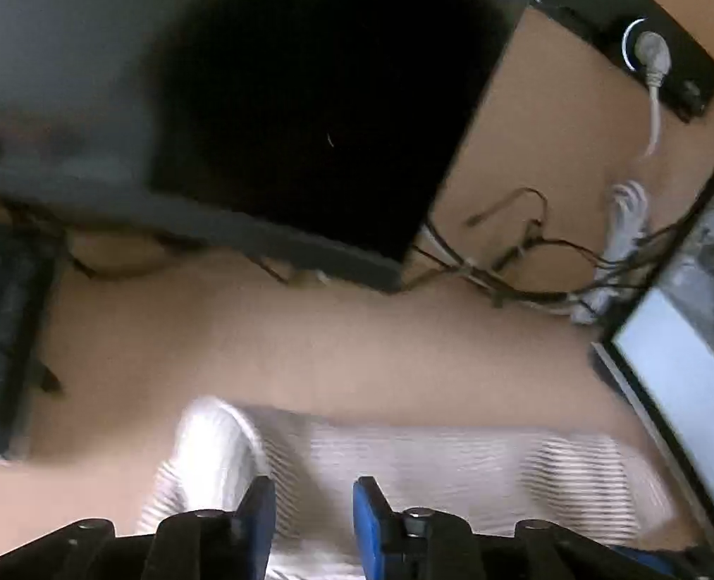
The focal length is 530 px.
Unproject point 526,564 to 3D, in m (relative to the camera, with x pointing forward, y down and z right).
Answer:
(0.081, 0.047, 0.031)

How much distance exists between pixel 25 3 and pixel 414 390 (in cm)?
33.7

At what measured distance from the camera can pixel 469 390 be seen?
403mm

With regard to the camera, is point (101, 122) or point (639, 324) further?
point (639, 324)

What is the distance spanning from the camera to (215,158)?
23.6 centimetres

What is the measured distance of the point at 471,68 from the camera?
9.38 inches

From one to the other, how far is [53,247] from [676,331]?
545mm

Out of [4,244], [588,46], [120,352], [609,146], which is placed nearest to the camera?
[4,244]

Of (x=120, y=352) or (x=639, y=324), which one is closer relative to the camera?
(x=120, y=352)

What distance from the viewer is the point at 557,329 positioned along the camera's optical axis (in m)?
0.59

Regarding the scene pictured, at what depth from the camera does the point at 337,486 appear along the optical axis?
211 mm

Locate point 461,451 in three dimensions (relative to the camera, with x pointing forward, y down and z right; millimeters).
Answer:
(248, 78, 52)

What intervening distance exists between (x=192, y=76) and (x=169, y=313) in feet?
0.54

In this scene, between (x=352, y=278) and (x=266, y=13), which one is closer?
(x=266, y=13)

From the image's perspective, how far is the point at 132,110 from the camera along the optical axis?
0.22 meters

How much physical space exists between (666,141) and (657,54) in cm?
14.8

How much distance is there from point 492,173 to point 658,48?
21.0cm

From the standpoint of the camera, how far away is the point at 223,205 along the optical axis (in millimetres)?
247

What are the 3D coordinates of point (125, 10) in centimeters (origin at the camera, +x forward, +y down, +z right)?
(19.3, -12.6, -9.6)

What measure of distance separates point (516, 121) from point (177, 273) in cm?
32.9

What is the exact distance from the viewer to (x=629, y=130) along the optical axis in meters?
0.49

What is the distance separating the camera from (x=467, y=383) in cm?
40.9

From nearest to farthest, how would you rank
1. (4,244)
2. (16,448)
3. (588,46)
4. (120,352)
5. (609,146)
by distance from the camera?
(16,448) → (4,244) → (120,352) → (588,46) → (609,146)
